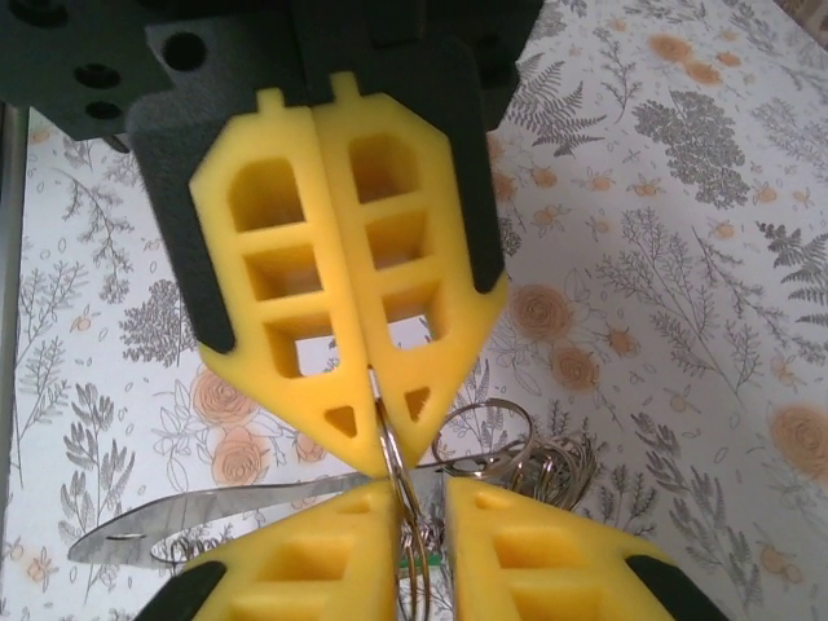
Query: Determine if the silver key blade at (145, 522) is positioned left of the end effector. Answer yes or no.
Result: yes
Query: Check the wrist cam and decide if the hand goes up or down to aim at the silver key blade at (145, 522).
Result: down
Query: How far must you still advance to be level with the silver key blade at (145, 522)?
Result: 113 millimeters
